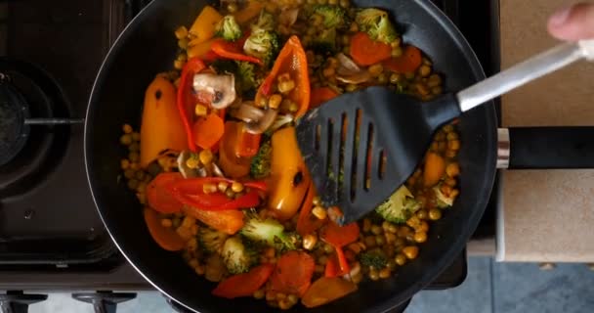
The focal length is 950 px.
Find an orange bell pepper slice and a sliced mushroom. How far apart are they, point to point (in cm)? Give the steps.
Orange bell pepper slice: pixel (286, 175), depth ≈ 67.6 cm
Sliced mushroom: pixel (216, 88), depth ≈ 68.1 cm
Difference across the image ≈ 8.1 cm
Depth difference = 68.1 - 67.6 = 0.5 cm
Distance = sqrt(difference across the image^2 + depth difference^2) = sqrt(8.1^2 + 0.5^2) = 8.1 cm
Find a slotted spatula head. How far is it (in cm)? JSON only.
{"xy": [367, 146], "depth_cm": 62.1}
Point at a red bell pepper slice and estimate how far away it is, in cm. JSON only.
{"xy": [217, 198], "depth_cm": 67.9}
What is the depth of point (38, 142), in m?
0.72
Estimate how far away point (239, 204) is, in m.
0.67
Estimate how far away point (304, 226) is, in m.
0.69
